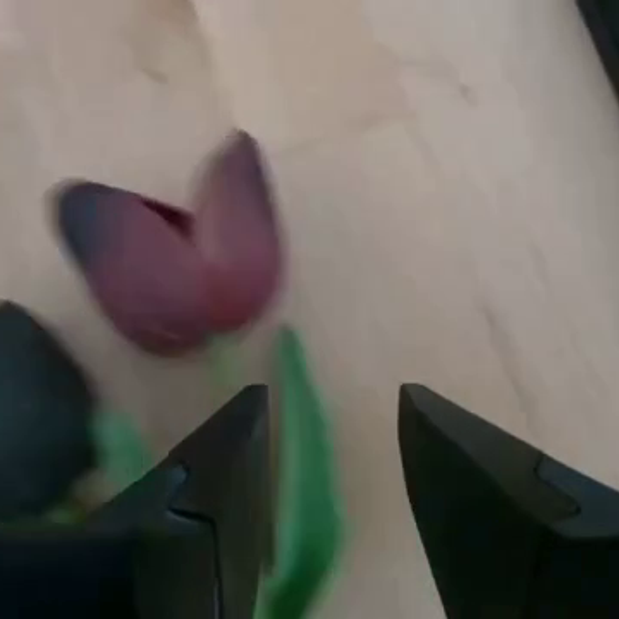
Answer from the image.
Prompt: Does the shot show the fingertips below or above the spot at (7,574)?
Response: The fingertips appear above the spot at (7,574) in the shot.

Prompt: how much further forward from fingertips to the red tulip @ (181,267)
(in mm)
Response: Estimated 10 millimetres.

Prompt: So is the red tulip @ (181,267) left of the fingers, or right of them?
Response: The red tulip @ (181,267)? left.

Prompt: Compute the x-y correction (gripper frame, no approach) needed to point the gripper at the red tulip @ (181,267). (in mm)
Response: Move 30 millimetres to the left and 26 millimetres up.

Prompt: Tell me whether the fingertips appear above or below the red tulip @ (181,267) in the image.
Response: The fingertips appear below the red tulip @ (181,267) in the image.

